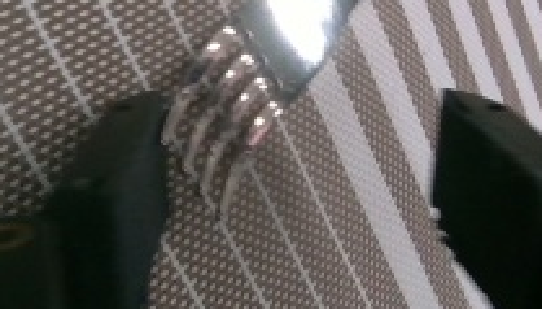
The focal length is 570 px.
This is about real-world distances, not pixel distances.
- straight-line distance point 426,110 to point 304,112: 4.7 cm
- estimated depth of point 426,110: 15.9 cm
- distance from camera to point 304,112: 12.8 cm
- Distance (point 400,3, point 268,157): 6.1 cm
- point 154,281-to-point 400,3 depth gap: 4.5 cm
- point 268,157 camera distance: 12.2 cm
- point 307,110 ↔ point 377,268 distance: 4.6 cm
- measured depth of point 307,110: 12.9 cm
